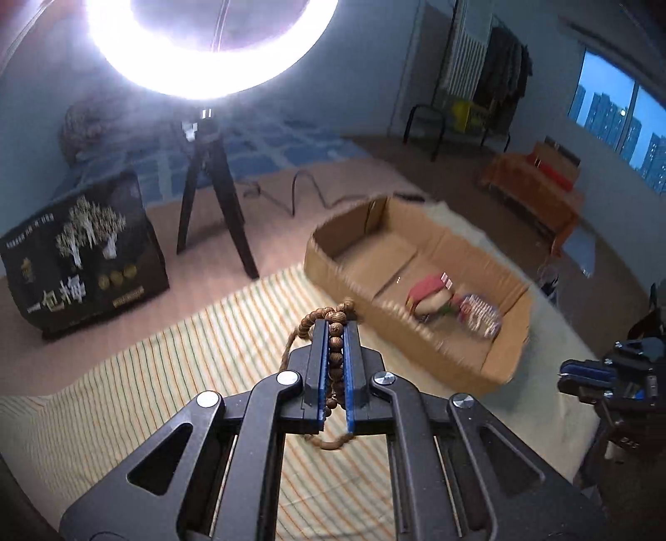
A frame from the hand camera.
Assess if the point at [190, 343] is at a larger distance from the camera than the point at [328, 169]. -> No.
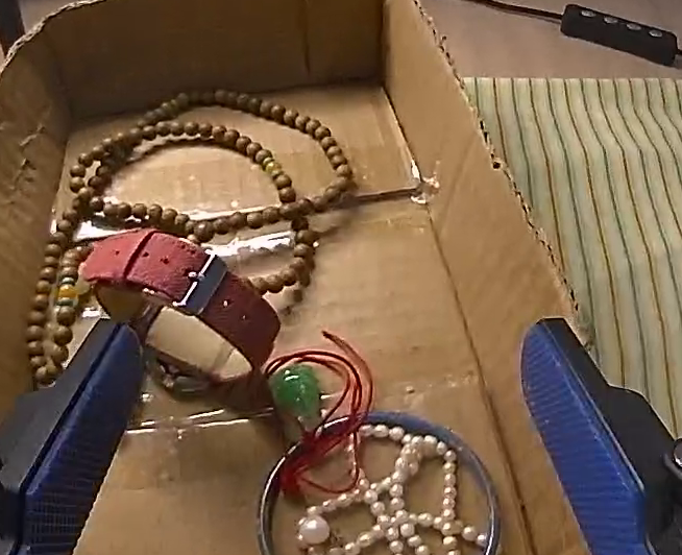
Assess if the point at [100, 541] is at a larger distance from the camera than the point at [277, 216]. -> No.
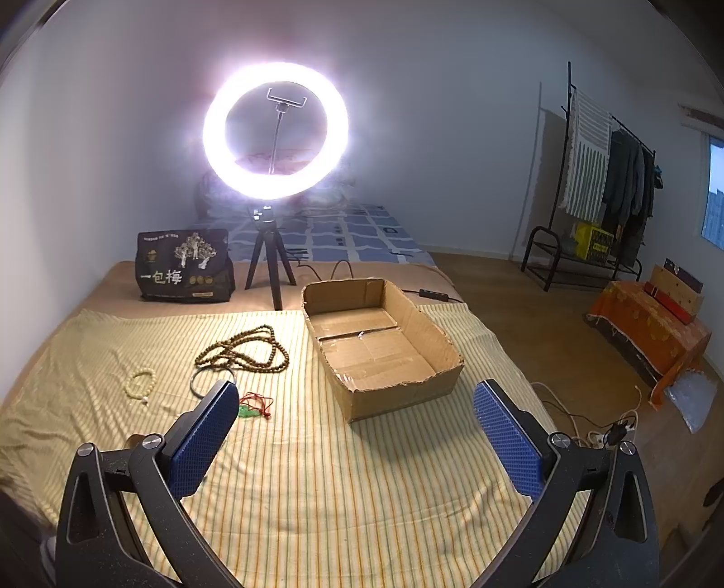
Assess if the point at [417, 352] is at a larger distance from the camera than the point at [431, 172]. -> No.
